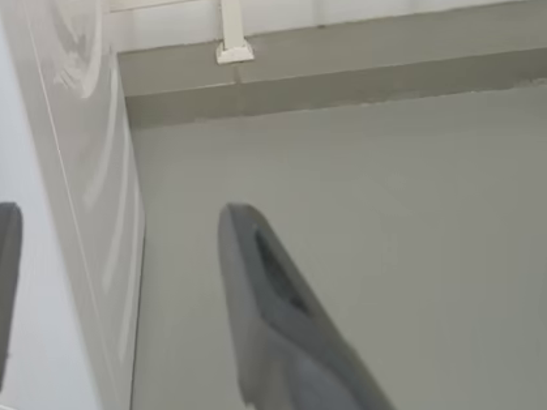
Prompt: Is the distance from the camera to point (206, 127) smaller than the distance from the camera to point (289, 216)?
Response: no

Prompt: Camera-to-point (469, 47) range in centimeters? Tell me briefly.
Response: Roughly 129.1 centimetres.

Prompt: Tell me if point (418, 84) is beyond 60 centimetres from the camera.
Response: yes

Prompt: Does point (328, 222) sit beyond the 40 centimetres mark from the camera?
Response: yes

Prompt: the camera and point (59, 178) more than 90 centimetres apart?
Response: no

